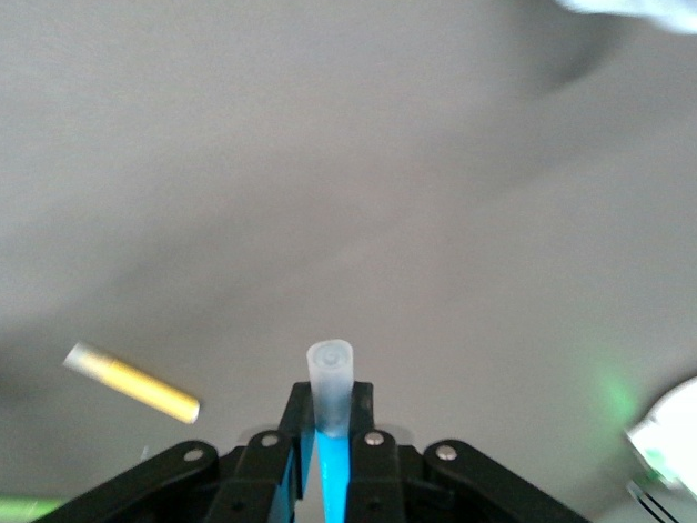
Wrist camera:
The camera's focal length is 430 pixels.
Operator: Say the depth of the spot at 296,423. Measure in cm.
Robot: 13
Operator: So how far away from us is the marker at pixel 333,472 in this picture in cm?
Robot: 16
